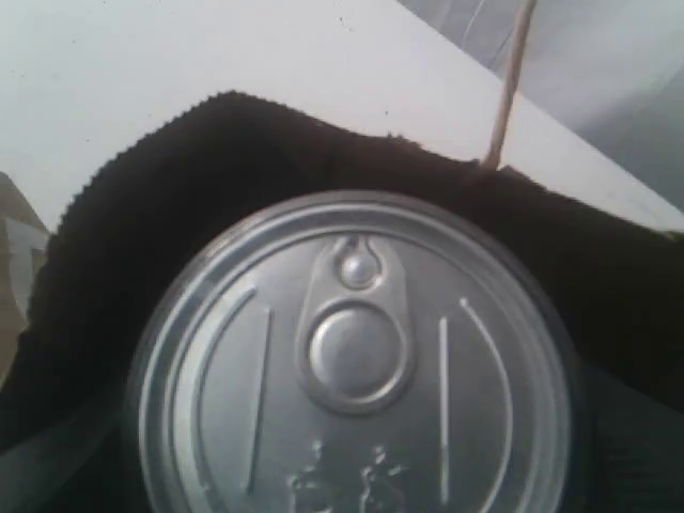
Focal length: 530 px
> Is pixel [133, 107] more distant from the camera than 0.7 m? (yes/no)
no
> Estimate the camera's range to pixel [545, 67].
around 0.617 m
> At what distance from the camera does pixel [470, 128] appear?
around 0.516 m
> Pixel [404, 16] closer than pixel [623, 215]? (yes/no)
no
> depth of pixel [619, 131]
around 0.585 m
